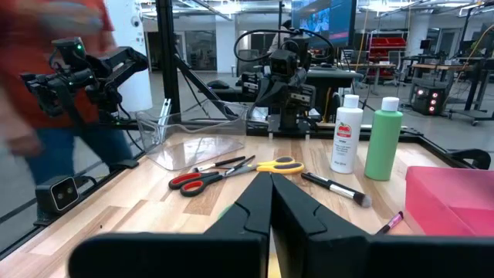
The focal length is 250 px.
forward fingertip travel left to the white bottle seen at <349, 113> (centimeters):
38.9
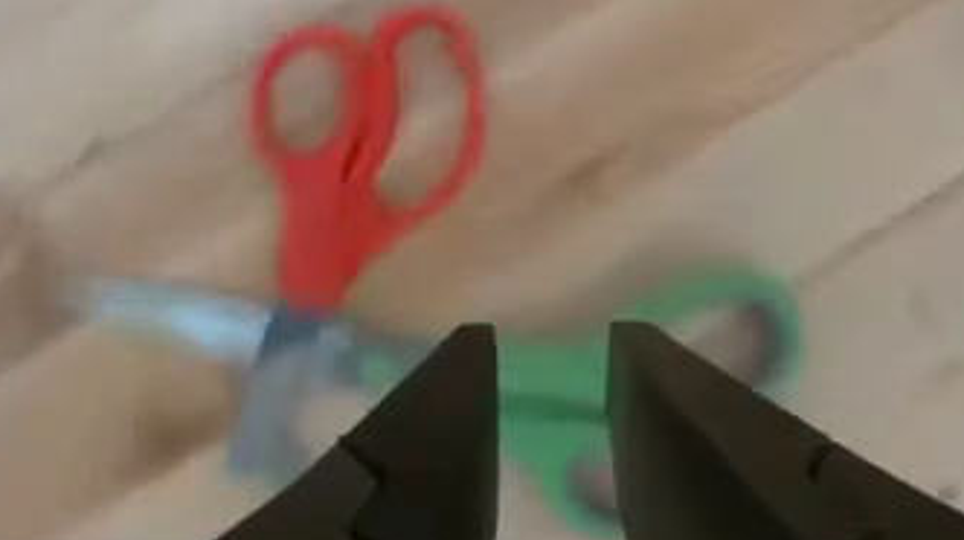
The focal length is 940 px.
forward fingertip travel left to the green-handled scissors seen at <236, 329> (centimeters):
11.6
